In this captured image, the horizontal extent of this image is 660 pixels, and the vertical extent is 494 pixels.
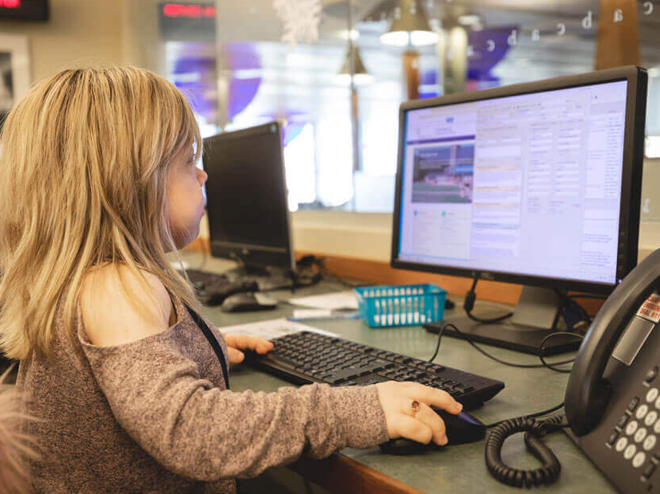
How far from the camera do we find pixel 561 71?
1726 millimetres

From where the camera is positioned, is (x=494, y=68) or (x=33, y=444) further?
(x=494, y=68)

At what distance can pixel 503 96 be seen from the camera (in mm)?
1073

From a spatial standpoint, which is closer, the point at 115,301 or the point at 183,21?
the point at 115,301

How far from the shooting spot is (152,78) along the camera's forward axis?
0.75 meters

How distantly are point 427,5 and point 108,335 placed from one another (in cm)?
181

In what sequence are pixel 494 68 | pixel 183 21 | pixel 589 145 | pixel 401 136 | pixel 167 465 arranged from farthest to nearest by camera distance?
pixel 183 21, pixel 494 68, pixel 401 136, pixel 589 145, pixel 167 465

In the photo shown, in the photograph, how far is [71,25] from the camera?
13.6 feet

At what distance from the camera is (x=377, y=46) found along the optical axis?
2201 mm

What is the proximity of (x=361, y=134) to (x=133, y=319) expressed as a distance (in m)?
1.68

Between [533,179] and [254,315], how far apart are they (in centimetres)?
73

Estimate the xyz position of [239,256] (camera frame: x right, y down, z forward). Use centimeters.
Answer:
(-29, 3, 194)

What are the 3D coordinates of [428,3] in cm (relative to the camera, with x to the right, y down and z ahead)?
(34, -84, 207)

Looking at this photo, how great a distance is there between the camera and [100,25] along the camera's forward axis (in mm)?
4246

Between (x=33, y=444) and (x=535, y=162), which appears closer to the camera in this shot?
(x=33, y=444)

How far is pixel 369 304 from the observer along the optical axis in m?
1.26

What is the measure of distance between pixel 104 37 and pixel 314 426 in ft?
14.1

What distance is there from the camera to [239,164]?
1853 millimetres

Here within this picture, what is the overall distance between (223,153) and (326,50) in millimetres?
694

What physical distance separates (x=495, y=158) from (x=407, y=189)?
0.76ft

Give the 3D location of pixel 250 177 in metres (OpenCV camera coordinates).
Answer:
(-0.24, -0.21, 1.80)

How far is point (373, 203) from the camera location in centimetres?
209

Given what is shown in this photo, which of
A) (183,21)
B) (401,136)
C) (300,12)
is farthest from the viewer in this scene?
(183,21)
